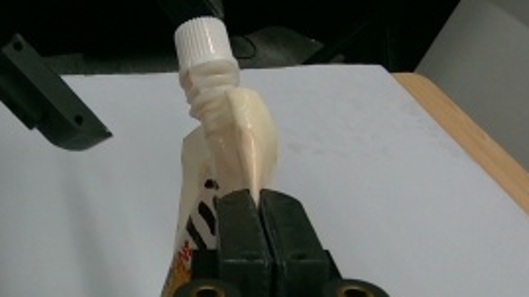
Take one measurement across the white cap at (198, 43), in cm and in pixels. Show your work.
True size: about 1.5 cm
Endpoints: (177, 47), (226, 38)
Size in pixels = sqrt((226 - 177)^2 + (47 - 38)^2) = 50 px
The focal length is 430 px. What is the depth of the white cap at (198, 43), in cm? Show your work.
Distance = focal length * true size / size in pixels = 430 * 1.5 / 50 = 12.9 cm
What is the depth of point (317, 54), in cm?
148.5
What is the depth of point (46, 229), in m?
0.280
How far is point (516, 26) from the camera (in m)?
1.236
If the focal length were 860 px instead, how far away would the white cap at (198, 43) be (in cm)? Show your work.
Distance = focal length * true size / size in pixels = 860 * 1.5 / 50 = 25.8 cm
